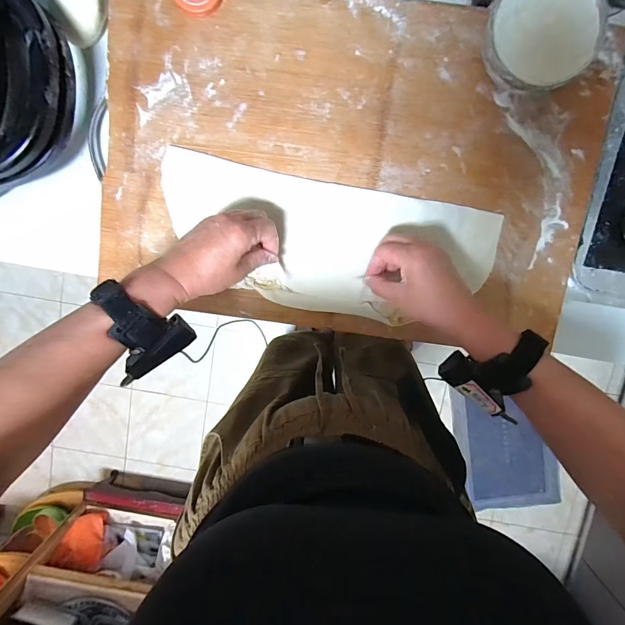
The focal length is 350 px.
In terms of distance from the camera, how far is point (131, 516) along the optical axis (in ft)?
4.233

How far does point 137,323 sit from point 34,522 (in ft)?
4.912

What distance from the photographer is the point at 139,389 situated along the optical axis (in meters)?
1.366

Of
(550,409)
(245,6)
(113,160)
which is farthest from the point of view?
(113,160)

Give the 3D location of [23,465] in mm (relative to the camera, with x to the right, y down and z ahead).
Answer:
(-211, 111, 265)

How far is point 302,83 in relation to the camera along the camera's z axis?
402mm

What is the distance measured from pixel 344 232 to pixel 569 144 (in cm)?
28.6

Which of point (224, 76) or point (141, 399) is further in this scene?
point (141, 399)

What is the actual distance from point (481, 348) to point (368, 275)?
5.71 inches

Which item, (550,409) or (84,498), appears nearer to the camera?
(550,409)

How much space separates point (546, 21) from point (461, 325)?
1.067ft

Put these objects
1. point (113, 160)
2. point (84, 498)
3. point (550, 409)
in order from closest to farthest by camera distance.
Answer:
point (550, 409) → point (113, 160) → point (84, 498)

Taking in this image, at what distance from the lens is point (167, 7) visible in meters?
0.391

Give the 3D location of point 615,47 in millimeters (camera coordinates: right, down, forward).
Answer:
(345, -303, 382)

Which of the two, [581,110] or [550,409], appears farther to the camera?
[581,110]

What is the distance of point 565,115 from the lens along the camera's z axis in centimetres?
40.1

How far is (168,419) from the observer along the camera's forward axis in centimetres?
140.2

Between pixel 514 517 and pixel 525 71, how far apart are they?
165.0cm

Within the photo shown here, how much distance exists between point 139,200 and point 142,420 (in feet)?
3.987

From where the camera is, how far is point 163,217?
43.8 centimetres

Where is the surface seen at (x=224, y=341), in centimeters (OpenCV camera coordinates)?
(-34.4, 10.8, 137.8)

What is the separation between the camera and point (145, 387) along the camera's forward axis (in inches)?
53.64

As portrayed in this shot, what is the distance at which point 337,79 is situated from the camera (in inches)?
15.74
